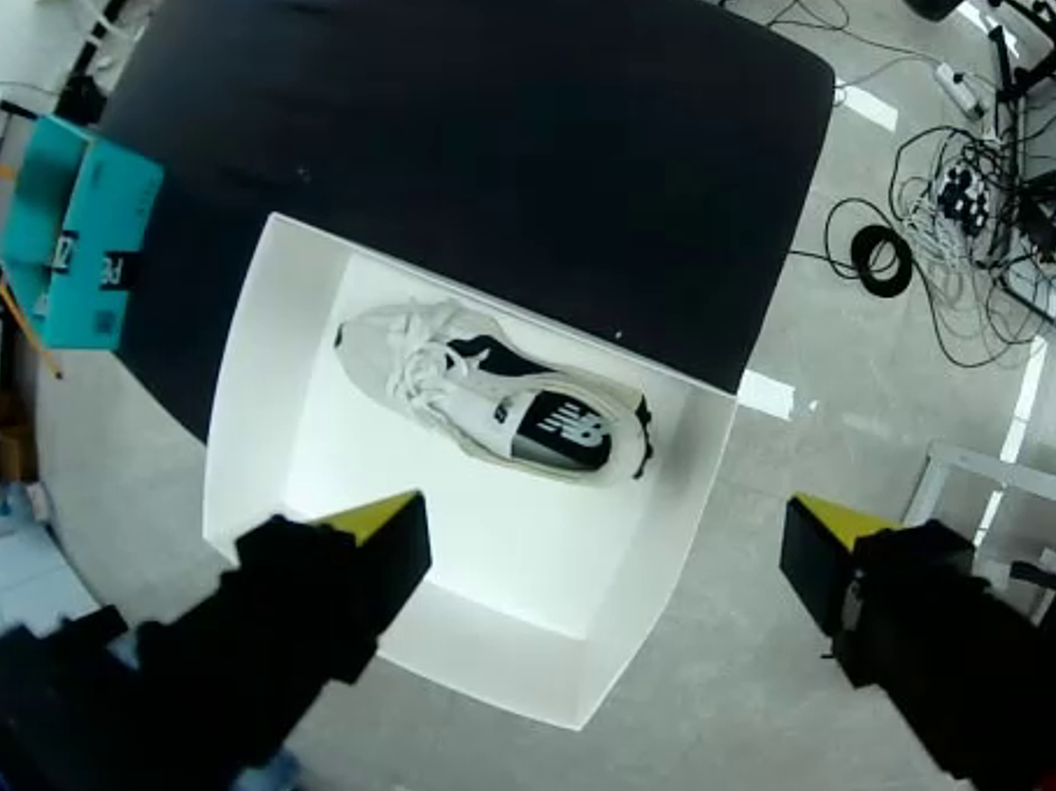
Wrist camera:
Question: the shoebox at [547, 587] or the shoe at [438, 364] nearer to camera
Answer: The shoe.

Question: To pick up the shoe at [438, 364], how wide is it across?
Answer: 91 mm.

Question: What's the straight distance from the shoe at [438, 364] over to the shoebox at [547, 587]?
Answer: 251 mm.

